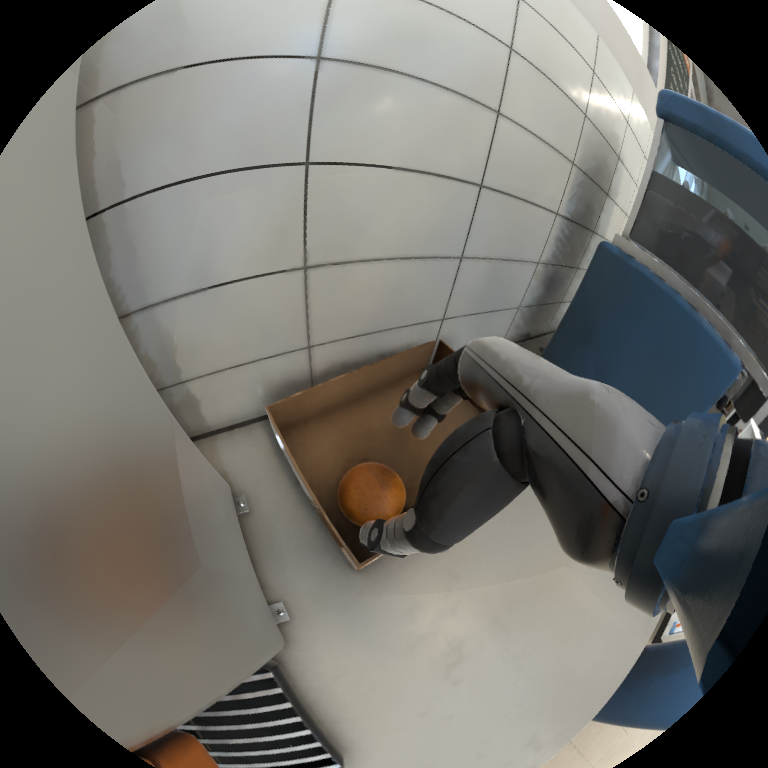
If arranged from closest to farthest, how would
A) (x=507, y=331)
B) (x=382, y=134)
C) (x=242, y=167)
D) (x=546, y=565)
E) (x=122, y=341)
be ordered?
(x=122, y=341), (x=242, y=167), (x=382, y=134), (x=546, y=565), (x=507, y=331)

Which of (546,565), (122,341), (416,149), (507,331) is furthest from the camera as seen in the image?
(507,331)

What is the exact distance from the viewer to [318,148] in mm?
154

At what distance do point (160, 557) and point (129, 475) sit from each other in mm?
41

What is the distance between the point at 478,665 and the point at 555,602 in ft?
0.407

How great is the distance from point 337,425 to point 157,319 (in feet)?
0.830

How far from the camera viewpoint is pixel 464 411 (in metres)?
0.397

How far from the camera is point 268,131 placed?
125 mm

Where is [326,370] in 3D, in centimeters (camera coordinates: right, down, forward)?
(-7.5, -1.8, 34.7)

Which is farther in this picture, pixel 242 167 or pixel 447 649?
pixel 447 649

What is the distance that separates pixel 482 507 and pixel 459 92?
339 mm

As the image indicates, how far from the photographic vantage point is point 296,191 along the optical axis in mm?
175

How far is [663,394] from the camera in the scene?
0.244 metres

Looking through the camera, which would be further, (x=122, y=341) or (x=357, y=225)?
(x=357, y=225)

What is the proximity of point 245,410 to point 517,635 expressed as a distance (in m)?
0.440

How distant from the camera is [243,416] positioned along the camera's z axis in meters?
0.328

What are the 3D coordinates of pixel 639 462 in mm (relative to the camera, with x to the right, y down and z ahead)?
(69, 21, 47)

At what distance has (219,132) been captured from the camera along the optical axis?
0.107 meters

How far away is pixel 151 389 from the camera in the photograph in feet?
0.431

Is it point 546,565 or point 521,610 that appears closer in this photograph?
point 521,610

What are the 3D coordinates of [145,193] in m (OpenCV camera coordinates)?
(-0.181, -0.144, 0.108)

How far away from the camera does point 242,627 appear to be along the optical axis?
4.34 inches

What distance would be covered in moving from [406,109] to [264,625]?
0.461 meters
